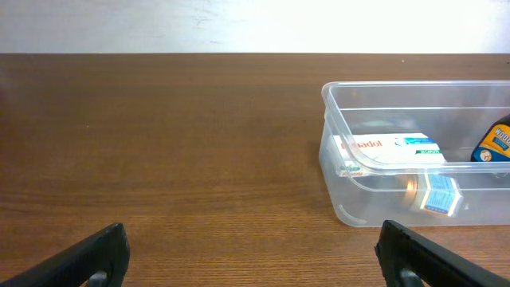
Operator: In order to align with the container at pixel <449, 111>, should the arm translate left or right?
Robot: right
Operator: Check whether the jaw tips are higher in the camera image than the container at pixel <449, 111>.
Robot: no
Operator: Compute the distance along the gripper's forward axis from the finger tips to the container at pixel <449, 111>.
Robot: 0.227 metres
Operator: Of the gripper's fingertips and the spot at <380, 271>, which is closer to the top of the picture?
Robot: the gripper's fingertips
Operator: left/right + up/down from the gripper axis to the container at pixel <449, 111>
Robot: right 0.234 metres; down 0.029 metres
